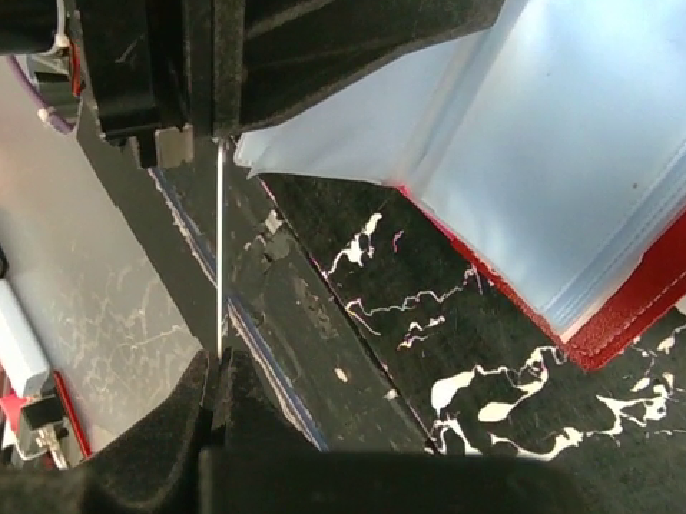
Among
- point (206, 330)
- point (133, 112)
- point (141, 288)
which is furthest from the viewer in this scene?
point (141, 288)

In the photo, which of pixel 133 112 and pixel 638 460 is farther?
pixel 638 460

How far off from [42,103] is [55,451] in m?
0.40

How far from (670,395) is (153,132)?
15.5 centimetres

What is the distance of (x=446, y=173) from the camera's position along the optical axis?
0.658 ft

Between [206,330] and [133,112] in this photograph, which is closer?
[133,112]

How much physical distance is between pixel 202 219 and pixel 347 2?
0.698 feet

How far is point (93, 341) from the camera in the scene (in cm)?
49.7

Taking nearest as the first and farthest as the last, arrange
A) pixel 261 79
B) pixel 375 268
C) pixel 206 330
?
1. pixel 261 79
2. pixel 375 268
3. pixel 206 330

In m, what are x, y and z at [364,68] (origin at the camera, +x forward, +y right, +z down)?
(0.140, 0.004, -0.041)

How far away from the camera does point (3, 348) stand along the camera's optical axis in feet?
2.08

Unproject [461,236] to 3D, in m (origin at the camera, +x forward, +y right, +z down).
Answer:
(0.201, 0.036, -0.006)

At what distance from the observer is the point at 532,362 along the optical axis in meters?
0.21

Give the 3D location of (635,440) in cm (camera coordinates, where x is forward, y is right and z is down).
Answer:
(19.0, 8.4, 5.3)

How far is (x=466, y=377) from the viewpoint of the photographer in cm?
22.7

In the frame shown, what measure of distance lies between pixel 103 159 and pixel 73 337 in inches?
8.47

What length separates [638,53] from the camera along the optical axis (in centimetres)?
15.5

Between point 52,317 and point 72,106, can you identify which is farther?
point 52,317

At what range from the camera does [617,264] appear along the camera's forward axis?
16.9 cm

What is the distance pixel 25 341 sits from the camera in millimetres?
622

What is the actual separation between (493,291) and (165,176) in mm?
209

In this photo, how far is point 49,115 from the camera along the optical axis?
0.44 meters

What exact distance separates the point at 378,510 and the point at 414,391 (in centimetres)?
21.9
